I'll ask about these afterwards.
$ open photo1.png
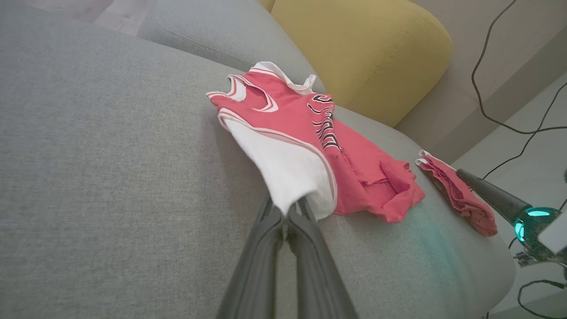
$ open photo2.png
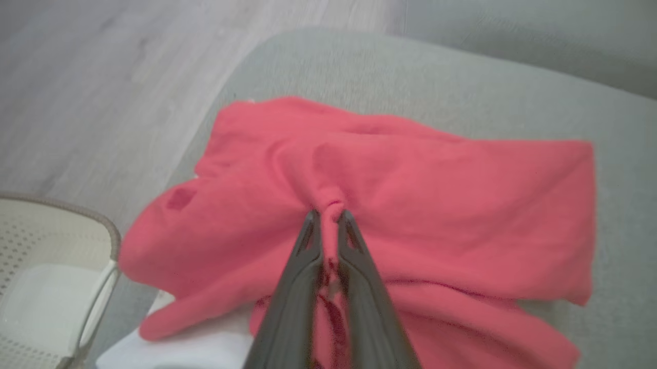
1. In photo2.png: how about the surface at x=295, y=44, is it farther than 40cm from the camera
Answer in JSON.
{"result": false}
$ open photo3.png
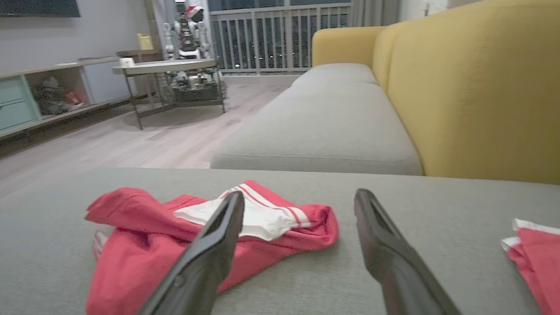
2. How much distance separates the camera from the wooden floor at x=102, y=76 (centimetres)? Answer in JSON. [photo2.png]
{"result_cm": 68.5}
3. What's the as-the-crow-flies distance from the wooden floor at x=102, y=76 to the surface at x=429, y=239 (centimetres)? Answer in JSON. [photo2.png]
{"result_cm": 94.3}
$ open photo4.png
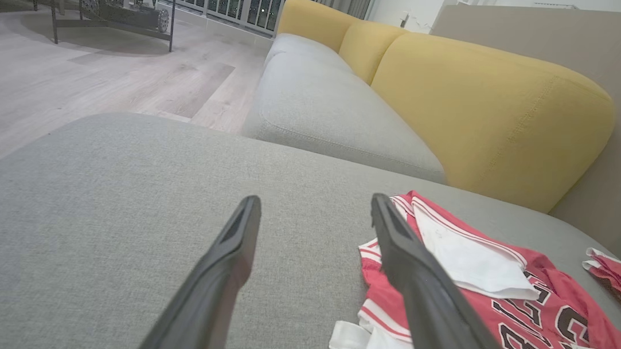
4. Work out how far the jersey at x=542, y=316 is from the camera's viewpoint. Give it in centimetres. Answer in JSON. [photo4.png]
{"result_cm": 30.4}
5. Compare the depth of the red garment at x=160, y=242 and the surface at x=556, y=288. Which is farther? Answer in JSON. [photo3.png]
{"result": "red garment at x=160, y=242"}
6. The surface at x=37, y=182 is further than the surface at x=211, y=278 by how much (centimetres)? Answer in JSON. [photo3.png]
{"result_cm": 135.1}
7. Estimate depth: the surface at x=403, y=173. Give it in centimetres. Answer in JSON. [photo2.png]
{"result_cm": 12.0}
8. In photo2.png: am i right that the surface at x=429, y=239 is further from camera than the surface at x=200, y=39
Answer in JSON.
{"result": false}
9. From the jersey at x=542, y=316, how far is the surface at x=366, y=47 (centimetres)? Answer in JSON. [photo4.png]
{"result_cm": 176.6}
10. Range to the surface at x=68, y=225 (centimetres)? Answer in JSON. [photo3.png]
{"result_cm": 40.4}
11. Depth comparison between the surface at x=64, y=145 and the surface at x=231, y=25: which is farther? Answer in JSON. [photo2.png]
{"result": "surface at x=231, y=25"}
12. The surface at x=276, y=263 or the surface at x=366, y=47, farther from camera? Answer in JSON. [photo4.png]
{"result": "surface at x=366, y=47"}
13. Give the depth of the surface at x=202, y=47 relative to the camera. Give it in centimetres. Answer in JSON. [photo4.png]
{"result_cm": 234.5}
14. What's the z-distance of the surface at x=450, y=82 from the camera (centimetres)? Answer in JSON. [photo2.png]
{"result_cm": 22.1}
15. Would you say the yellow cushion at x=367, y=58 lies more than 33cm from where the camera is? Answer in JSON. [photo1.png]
{"result": true}
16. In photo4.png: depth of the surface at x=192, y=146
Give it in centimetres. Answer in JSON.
{"result_cm": 38.8}
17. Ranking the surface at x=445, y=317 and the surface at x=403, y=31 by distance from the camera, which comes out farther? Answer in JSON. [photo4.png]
{"result": "surface at x=403, y=31"}
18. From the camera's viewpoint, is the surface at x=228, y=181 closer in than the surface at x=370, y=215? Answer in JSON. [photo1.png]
{"result": true}
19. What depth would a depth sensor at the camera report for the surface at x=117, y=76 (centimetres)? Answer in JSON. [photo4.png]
{"result_cm": 135.7}
